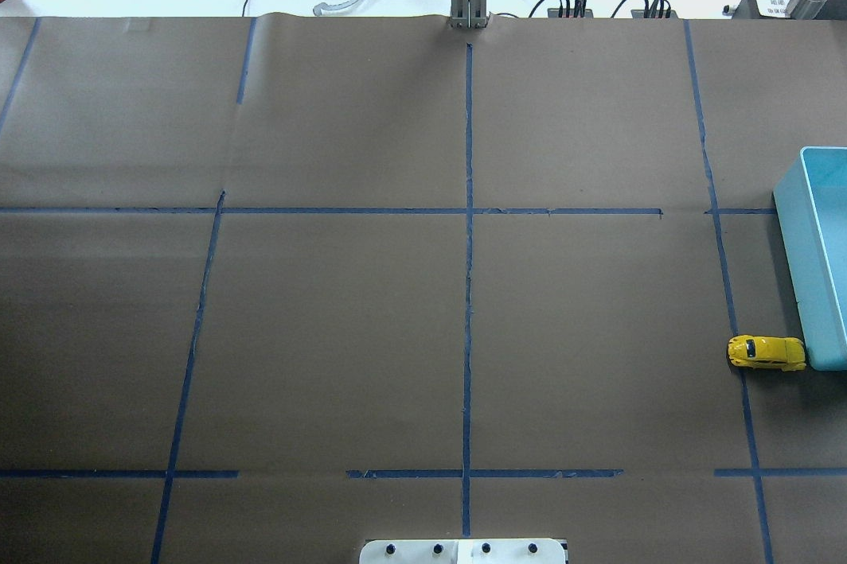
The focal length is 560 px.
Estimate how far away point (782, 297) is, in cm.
85.1
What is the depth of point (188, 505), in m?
0.74
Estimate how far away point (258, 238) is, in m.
0.88
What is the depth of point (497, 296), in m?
0.85
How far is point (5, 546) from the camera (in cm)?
71.1
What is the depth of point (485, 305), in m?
0.84
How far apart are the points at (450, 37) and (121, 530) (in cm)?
92.5
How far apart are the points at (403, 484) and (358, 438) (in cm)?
8.8
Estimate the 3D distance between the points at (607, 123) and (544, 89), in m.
0.13
